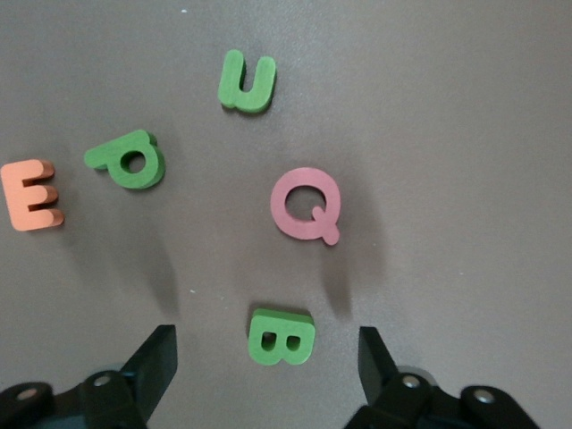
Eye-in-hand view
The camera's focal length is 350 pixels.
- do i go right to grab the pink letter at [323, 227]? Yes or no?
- Yes
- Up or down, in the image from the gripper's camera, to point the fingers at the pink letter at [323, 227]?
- Up
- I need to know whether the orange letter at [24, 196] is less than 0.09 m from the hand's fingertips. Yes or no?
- No
